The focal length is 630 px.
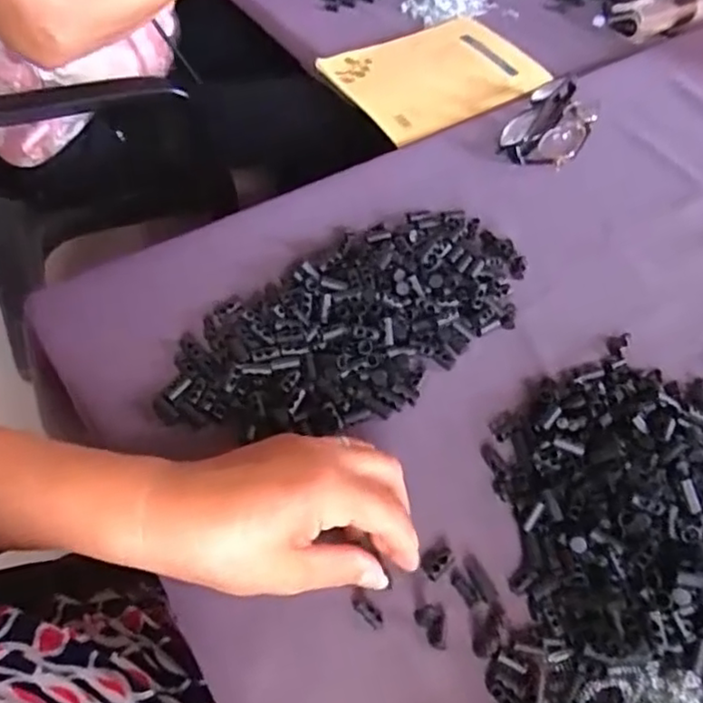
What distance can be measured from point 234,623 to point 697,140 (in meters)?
0.593

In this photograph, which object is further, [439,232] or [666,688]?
[439,232]

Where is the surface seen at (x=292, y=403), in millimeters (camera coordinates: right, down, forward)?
(-36, 31, 382)

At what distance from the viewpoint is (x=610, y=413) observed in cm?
40.5

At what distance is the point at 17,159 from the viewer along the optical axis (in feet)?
2.316

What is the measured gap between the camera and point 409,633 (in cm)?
33.6

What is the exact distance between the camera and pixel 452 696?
1.064ft

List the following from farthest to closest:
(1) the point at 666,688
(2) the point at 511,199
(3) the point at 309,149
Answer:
(3) the point at 309,149
(2) the point at 511,199
(1) the point at 666,688

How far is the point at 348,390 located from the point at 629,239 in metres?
0.277

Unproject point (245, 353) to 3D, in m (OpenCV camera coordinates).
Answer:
(-0.067, 0.001, 0.400)

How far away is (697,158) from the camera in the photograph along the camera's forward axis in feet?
1.951

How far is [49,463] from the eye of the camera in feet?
0.978

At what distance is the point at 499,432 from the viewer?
40.5 centimetres

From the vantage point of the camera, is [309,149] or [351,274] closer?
[351,274]

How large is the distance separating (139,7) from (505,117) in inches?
14.19

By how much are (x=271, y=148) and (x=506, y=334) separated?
46.7 centimetres

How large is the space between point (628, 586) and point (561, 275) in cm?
22.9

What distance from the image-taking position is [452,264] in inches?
18.16

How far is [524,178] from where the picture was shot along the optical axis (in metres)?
0.550

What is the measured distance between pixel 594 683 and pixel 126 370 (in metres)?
0.309

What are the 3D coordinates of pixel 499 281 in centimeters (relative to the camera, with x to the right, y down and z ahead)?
(10.9, -5.2, 47.0)

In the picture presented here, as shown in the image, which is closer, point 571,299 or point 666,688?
point 666,688

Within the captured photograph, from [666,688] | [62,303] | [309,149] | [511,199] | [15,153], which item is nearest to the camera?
[666,688]
